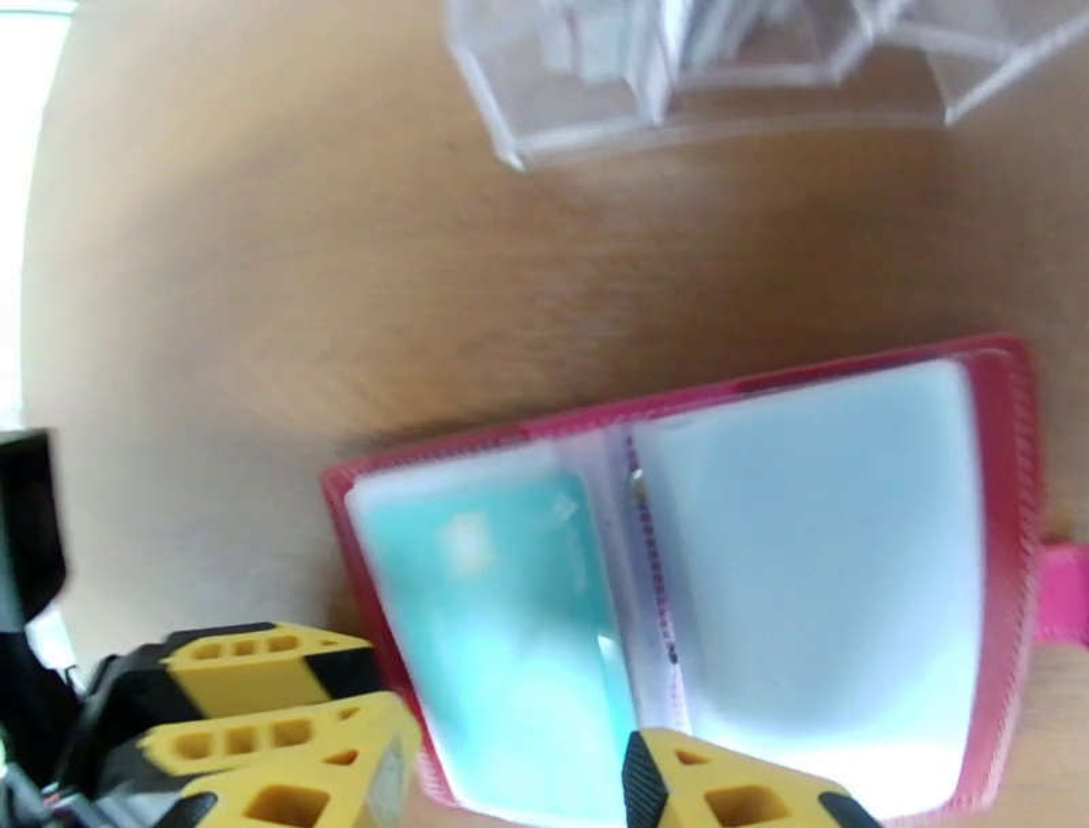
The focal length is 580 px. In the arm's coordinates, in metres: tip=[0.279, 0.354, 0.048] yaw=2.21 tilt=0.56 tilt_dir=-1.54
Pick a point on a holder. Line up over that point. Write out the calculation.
Holder: at (709, 75)
Going straight down, the gripper lands at: (608, 663)
Gap right in the picture ≈ 0.020 m
Gap up in the picture ≈ 0.119 m
Picture right, in the arm's axes = (cos(yaw), sin(yaw)) = (cos(2.21), sin(2.21)) = (-0.597, 0.803)
Picture up, in the arm's axes = (-sin(yaw), cos(yaw)) = (-0.803, -0.597)
Move = gap right × picture right + gap up × picture up = 0.020 × (-0.597, 0.803) + 0.119 × (-0.803, -0.597) = (-0.107, -0.055) m
Goal = tip + move = (0.279, 0.354) + (-0.107, -0.055) = (0.172, 0.299) m
Distance to move = √((-0.107)² + (-0.055)²) = 0.120 m
Lined up before the move (within 0.02 m)? 0.120 ≥ 0.02, so no
